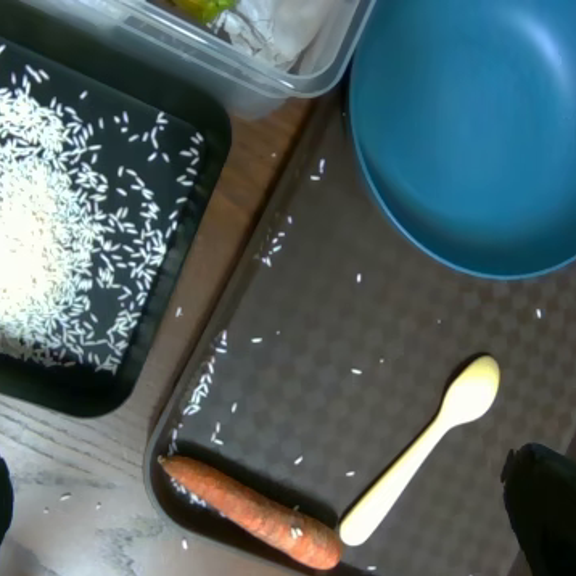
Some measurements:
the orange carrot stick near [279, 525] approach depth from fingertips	16 centimeters
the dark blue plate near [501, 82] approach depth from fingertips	31 centimeters
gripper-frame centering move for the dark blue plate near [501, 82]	right by 17 centimeters and up by 4 centimeters
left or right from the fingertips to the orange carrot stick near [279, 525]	right
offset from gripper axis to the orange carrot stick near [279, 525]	right by 2 centimeters and down by 20 centimeters
